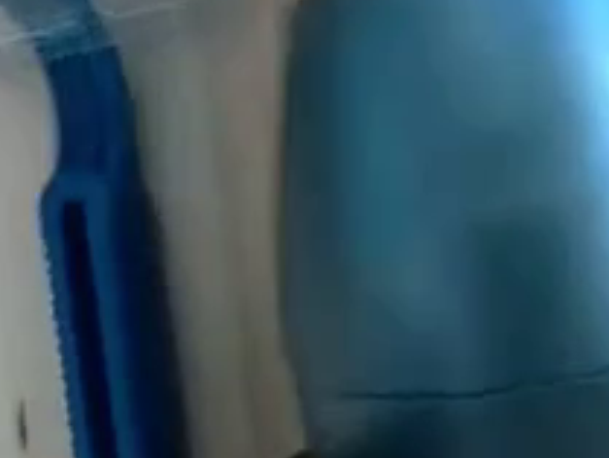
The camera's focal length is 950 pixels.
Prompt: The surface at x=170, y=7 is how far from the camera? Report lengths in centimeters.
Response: 11.0 cm.

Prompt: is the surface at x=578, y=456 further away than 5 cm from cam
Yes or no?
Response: Yes.

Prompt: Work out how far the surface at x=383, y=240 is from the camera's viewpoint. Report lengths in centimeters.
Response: 7.6 cm.

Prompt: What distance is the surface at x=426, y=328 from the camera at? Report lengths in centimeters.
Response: 7.4 cm.

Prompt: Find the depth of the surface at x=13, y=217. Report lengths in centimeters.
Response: 11.2 cm.

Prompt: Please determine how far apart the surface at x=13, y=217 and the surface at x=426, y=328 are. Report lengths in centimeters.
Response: 5.5 cm.

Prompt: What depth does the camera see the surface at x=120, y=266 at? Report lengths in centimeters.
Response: 10.5 cm.

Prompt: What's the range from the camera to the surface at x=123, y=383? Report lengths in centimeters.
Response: 10.3 cm.

